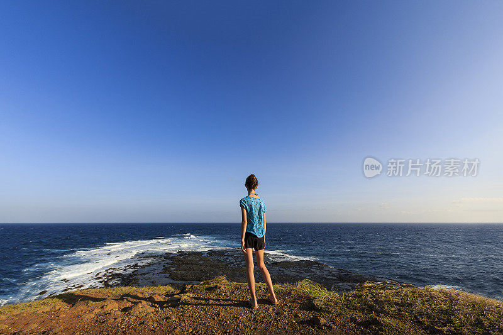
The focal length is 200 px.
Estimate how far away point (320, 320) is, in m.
4.078
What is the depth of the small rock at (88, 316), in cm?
457.8
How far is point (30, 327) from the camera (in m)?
4.344
